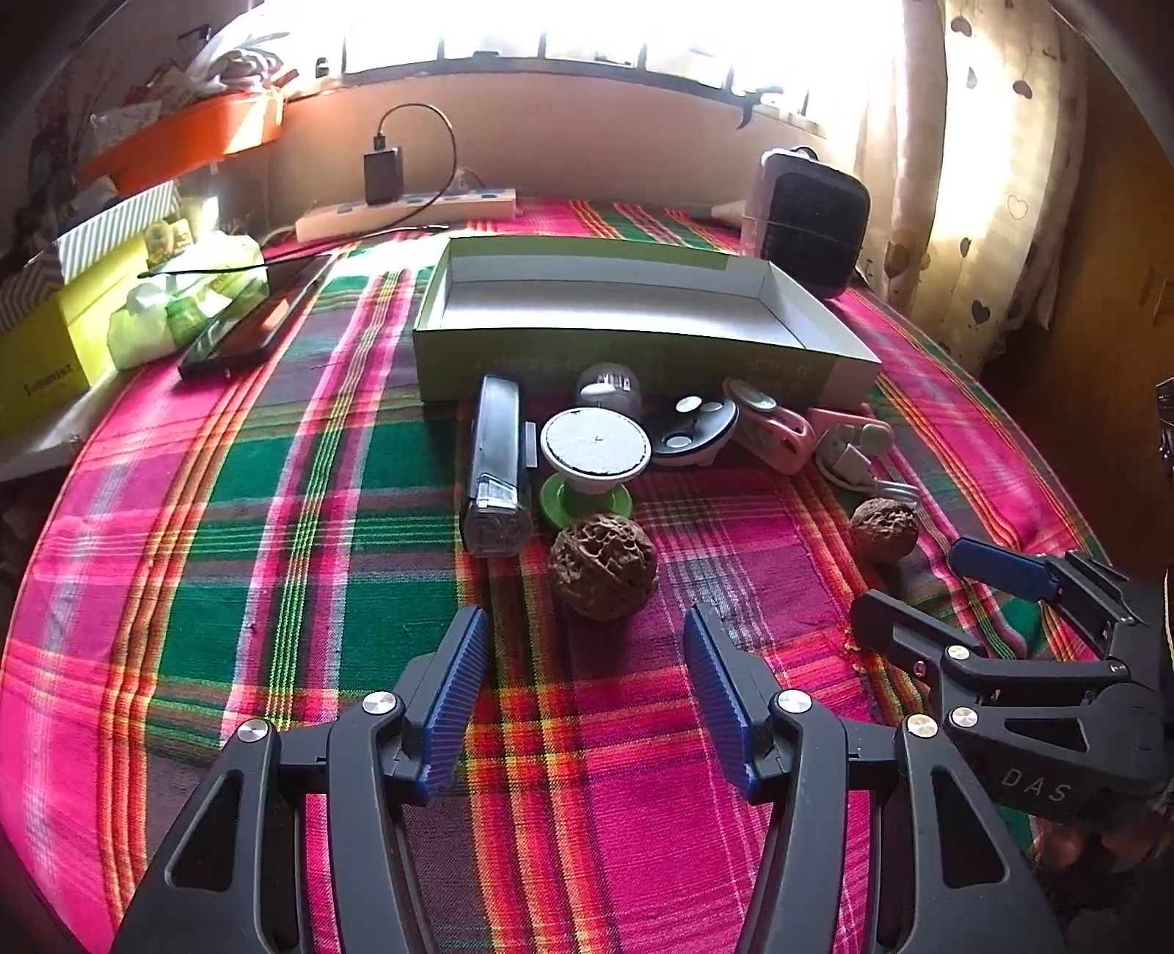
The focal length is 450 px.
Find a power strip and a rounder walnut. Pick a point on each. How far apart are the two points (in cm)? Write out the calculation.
Power strip: at (491, 203), depth ≈ 40.2 cm
Rounder walnut: at (601, 561), depth ≈ 12.0 cm
Gap in the image plane ≈ 34.8 cm
Depth gap = 40.2 - 12.0 = 28.2 cm
Total distance = √(gap in the image plane² + depth gap²) = √(34.8² + 28.2²) = 44.8 cm
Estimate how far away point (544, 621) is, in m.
0.130
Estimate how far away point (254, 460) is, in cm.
15.9
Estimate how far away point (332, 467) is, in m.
0.162
